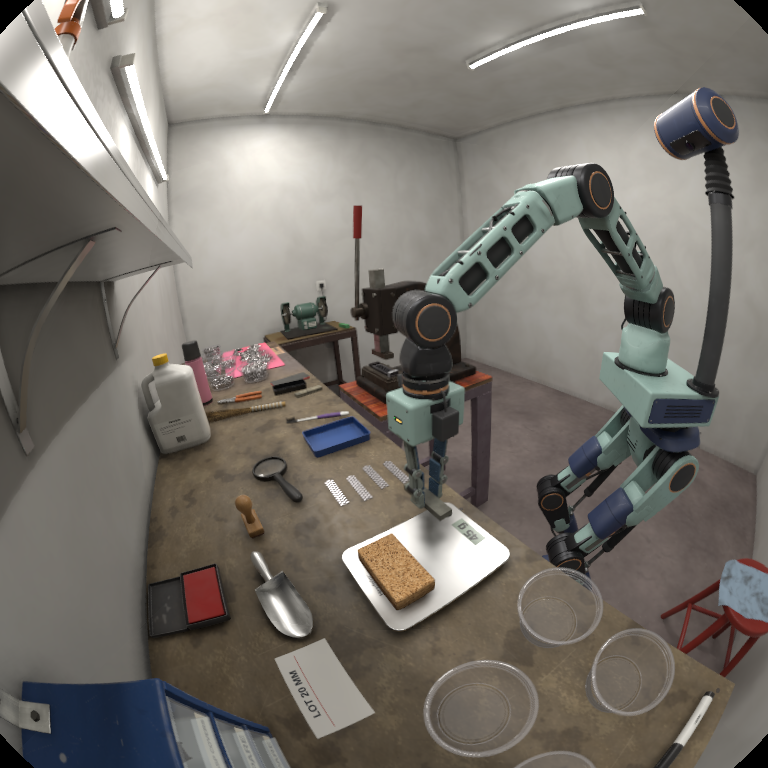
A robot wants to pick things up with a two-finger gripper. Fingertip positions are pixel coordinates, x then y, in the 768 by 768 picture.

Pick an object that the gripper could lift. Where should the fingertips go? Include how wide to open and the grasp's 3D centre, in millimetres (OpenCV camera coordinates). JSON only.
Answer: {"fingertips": [[255, 607], [299, 584]], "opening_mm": 78, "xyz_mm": [-156, 313, 370]}

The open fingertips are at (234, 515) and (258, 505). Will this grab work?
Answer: Yes

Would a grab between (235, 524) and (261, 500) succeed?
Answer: Yes

